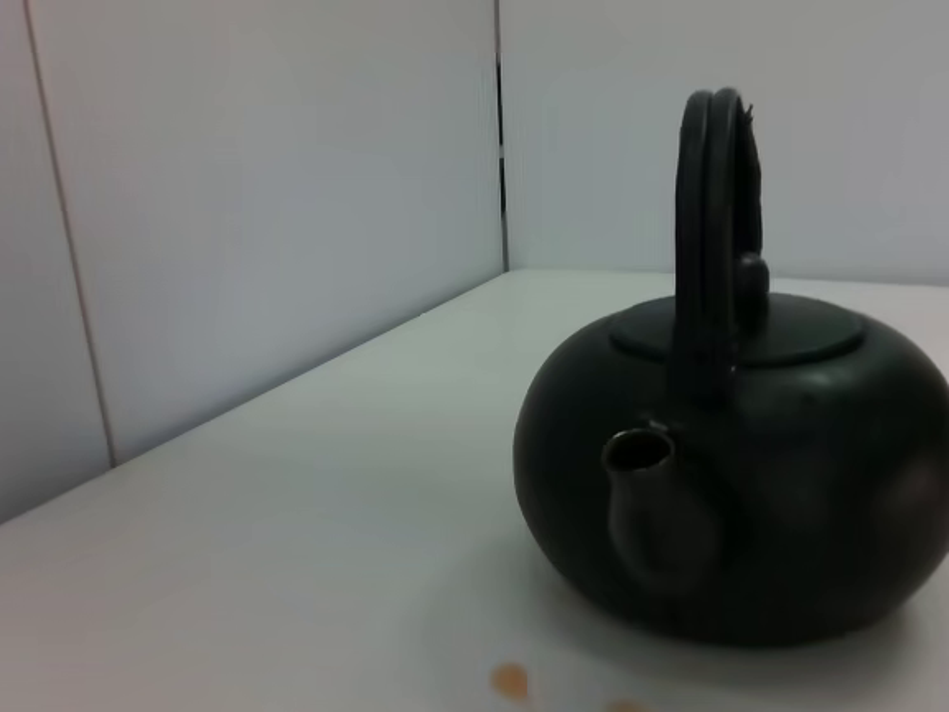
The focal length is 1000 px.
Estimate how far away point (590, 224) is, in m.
0.76
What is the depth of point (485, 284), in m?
0.77
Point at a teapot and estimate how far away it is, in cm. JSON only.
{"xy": [753, 477], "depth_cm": 26.5}
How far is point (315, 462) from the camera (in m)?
0.47
